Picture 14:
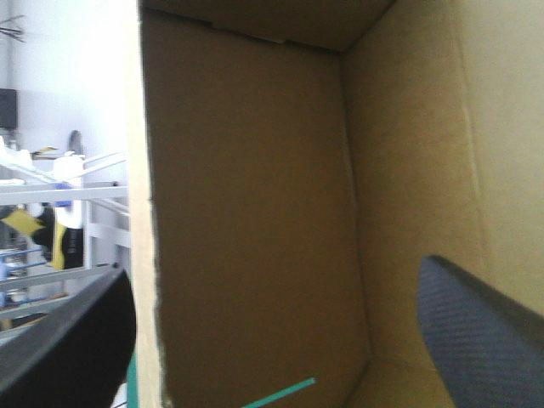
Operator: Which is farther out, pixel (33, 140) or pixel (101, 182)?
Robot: pixel (33, 140)
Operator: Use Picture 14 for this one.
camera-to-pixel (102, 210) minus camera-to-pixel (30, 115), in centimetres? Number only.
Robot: -113
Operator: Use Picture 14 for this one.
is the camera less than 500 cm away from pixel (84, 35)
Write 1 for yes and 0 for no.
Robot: 1
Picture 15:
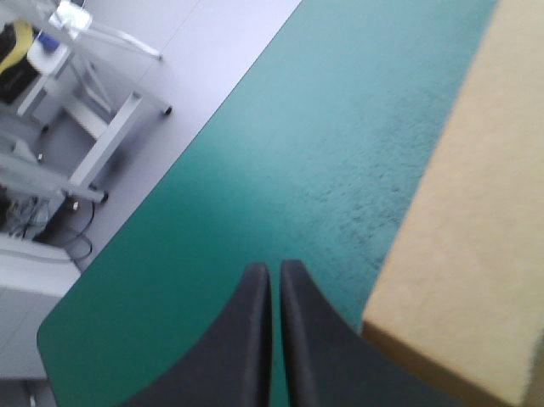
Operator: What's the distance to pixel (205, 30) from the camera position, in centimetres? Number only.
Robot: 213
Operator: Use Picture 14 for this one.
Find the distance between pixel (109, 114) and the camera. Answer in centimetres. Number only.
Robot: 274
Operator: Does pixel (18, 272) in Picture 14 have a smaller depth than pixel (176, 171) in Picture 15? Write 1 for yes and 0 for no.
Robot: 0
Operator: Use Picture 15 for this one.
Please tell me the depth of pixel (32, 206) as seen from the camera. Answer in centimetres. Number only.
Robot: 202
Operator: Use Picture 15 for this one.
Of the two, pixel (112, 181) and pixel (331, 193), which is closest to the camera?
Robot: pixel (331, 193)
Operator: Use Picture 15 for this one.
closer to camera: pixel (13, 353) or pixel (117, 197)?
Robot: pixel (13, 353)
